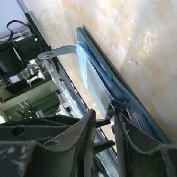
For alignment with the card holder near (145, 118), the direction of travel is right.
